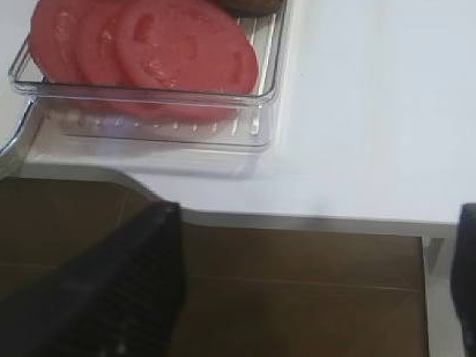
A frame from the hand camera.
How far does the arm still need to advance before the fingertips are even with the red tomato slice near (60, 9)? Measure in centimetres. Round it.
20 centimetres

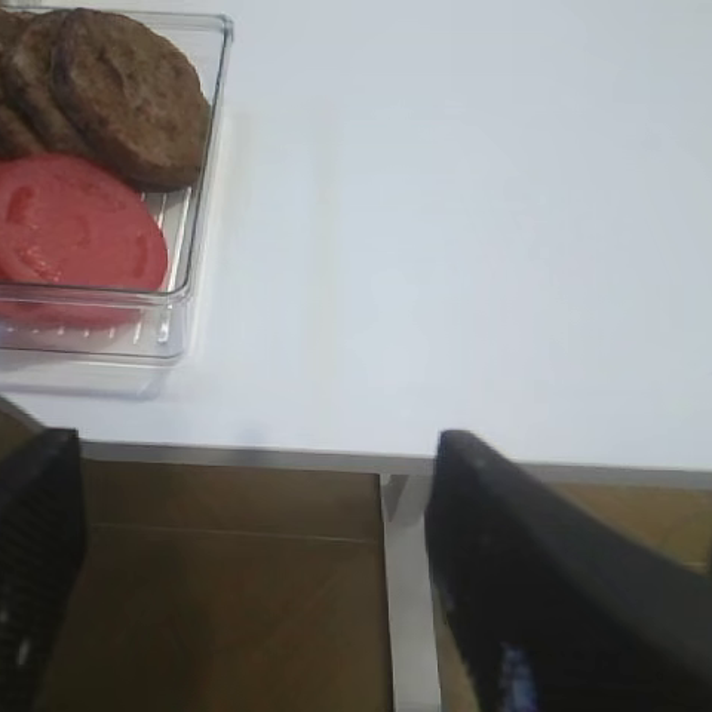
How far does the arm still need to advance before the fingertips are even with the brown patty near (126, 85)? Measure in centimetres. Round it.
26 centimetres

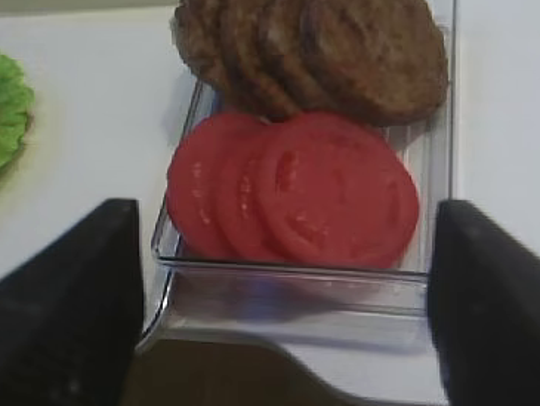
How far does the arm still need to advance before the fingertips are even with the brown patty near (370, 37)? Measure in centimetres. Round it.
25 centimetres

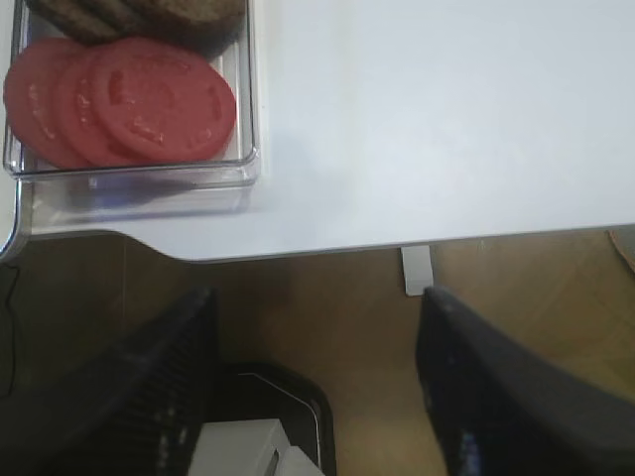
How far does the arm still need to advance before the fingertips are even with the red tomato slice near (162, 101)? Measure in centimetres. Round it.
18 centimetres

